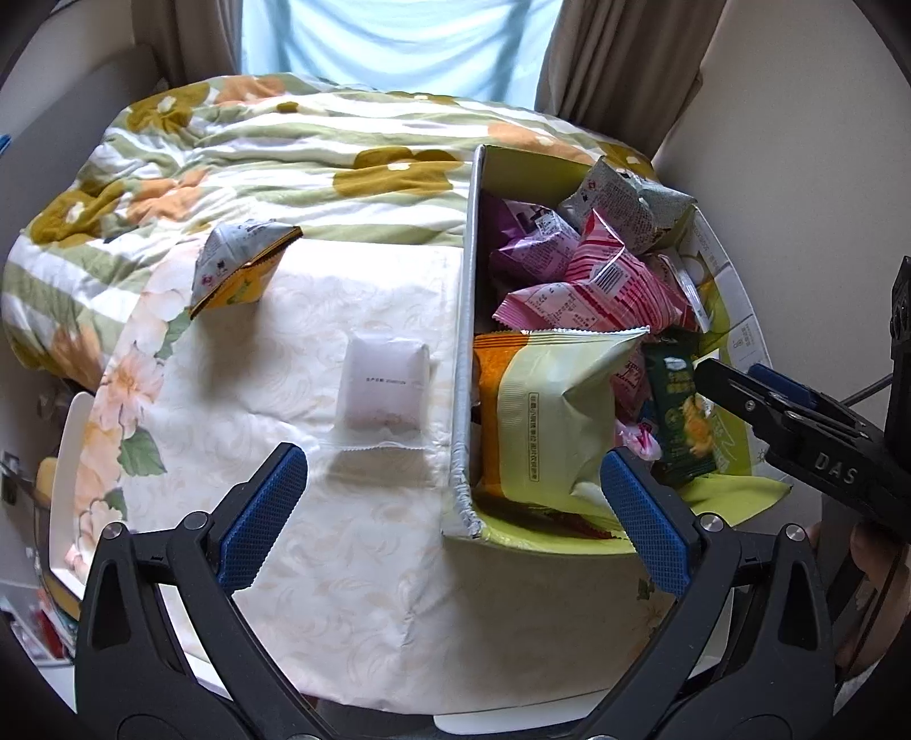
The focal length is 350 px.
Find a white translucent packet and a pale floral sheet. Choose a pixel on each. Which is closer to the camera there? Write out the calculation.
White translucent packet: at (385, 381), depth ≈ 25.3 cm
Pale floral sheet: at (352, 546), depth ≈ 22.0 cm
Depths: 22.0 < 25.3
Closer: pale floral sheet
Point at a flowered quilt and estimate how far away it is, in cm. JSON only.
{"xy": [256, 147], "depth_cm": 69.7}
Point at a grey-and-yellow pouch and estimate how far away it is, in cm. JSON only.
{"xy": [239, 267], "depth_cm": 24.8}
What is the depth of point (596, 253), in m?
0.224
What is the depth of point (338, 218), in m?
0.610
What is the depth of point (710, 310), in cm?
27.3
